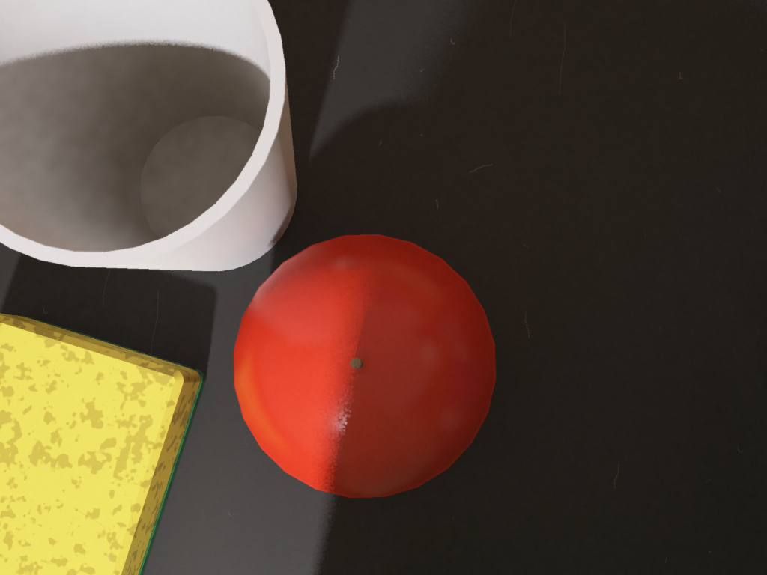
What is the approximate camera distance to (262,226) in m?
0.238

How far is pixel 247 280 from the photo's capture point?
0.292 metres

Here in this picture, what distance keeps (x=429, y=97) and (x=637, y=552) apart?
160 millimetres

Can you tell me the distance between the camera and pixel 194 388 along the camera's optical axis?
0.276m

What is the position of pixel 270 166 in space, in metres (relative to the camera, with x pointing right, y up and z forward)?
(-0.024, 0.026, 0.192)

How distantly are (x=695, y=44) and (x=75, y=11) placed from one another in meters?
0.194

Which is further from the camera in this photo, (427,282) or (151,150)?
(151,150)

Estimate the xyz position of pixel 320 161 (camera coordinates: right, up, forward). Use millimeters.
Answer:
(-21, 41, 295)

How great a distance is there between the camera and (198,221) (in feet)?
0.593

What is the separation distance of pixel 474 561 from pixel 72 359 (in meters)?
0.137

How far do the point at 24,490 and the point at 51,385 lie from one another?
31 millimetres

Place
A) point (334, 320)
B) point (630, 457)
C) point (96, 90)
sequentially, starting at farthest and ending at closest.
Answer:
point (630, 457)
point (96, 90)
point (334, 320)

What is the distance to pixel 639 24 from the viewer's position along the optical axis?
0.974ft

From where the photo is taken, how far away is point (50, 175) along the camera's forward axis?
232 millimetres

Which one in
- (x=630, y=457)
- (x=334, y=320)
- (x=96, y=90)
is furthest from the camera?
(x=630, y=457)

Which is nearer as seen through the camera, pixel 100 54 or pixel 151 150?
pixel 100 54

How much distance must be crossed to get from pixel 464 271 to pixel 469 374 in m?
0.066

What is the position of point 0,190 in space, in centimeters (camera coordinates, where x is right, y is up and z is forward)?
(-8.5, 2.2, 20.0)

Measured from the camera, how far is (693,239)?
290 millimetres

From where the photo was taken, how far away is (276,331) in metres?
0.229

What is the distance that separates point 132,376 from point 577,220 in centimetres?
14.7

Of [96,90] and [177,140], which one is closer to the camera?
[96,90]

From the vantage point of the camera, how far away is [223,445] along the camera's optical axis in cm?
28.8
